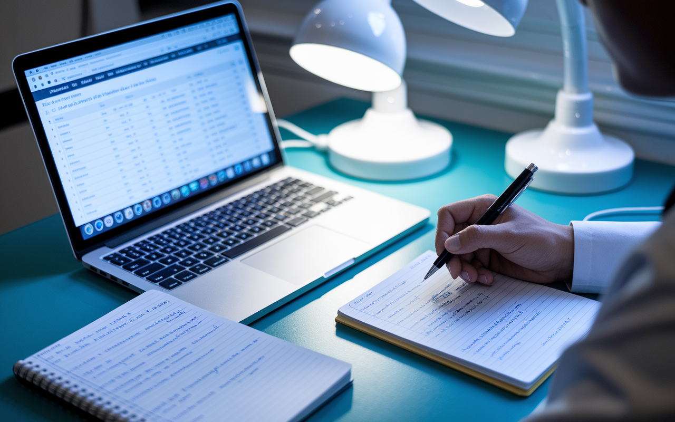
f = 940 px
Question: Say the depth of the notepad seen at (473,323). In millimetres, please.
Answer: 696 mm.

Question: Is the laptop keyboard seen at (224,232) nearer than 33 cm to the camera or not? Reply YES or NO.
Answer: NO.

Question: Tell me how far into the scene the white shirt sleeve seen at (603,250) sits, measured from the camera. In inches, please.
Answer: Roughly 29.4 in.

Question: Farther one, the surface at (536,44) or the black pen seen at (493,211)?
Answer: The surface at (536,44) is the farther one.

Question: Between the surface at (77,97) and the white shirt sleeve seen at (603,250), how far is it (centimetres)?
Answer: The distance is about 45.3 cm.

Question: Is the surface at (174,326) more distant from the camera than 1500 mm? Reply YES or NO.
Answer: NO.

